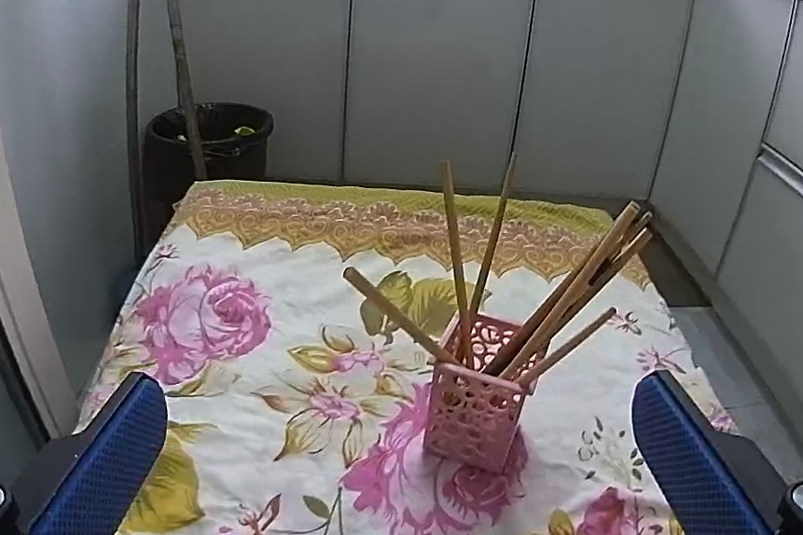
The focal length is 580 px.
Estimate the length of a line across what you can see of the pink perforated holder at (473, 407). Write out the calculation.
Physical span ≈ 12.0 cm
Edges: (455, 461), (503, 319)
Apparent span = √((503 - 455)² + (461 - 319)²) = 150 px
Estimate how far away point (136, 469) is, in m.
0.091
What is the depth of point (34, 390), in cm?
47.8
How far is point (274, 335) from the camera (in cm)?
54.4
